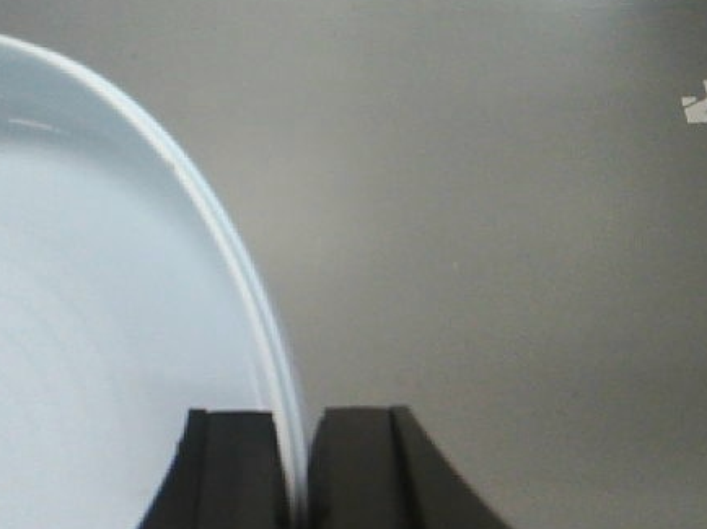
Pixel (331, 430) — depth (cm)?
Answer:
10.6cm
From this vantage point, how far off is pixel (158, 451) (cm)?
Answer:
14.4cm
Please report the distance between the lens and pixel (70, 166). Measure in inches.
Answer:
5.9in
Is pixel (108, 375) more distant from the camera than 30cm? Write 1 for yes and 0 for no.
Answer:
0
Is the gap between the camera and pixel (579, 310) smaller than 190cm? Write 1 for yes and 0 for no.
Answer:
1
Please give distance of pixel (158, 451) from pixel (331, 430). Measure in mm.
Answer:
51mm
